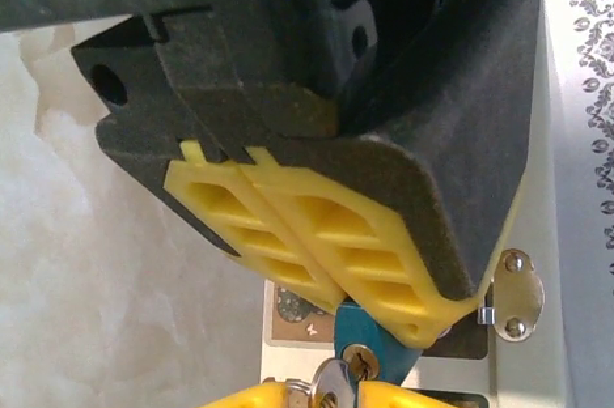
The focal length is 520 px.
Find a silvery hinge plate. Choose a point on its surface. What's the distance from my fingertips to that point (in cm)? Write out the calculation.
Where the fingertips would meet: pixel (325, 407), depth ≈ 9.3 cm
Silvery hinge plate: pixel (516, 297), depth ≈ 12.7 cm
Forward = object depth - fingertip depth = 12.7 - 9.3 = 3.4 cm
Right of the fingertips ≈ 4.8 cm
Down from the fingertips ≈ -1.4 cm
Distance = √(forward² + right² + down²) = √(3.4² + 4.8² + (-1.4)²) = 6.0 cm
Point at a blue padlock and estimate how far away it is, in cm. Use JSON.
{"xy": [364, 336], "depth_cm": 9.9}
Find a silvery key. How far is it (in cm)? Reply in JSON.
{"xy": [334, 391], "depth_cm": 9.5}
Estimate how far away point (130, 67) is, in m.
0.061
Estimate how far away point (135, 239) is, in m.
0.201
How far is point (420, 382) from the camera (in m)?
0.136
